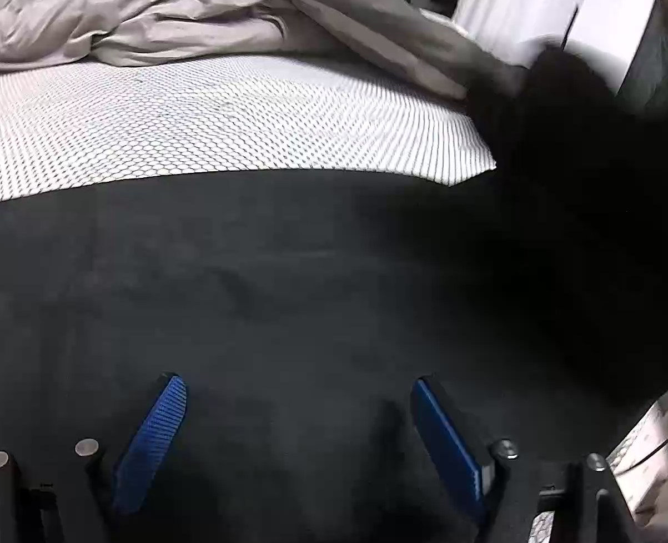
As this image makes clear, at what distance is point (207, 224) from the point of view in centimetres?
20.1

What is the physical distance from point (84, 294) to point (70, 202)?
3.72 inches

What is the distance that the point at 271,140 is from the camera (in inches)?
12.81

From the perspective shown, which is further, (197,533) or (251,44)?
(251,44)

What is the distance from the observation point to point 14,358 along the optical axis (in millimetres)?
109

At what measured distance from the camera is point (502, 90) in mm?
566

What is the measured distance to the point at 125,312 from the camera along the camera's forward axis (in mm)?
146

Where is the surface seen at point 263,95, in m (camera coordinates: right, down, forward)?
(-0.091, -0.244, 0.421)

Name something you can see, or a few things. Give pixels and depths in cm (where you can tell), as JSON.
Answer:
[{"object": "rumpled grey blanket", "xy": [85, 19]}, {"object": "black pants", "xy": [251, 298]}, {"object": "white bed", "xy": [140, 125], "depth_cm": 29.6}]

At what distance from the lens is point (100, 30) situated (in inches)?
15.48

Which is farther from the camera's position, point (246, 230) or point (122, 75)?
point (122, 75)

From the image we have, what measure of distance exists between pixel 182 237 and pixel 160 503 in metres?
0.146

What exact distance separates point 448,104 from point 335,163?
459 mm

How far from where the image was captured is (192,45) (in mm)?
476

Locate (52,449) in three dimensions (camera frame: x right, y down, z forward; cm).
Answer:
(-12.0, 7.6, 9.5)

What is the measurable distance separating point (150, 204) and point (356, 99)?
394 mm

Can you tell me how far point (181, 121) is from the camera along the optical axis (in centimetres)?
31.9

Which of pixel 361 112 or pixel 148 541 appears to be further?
pixel 361 112
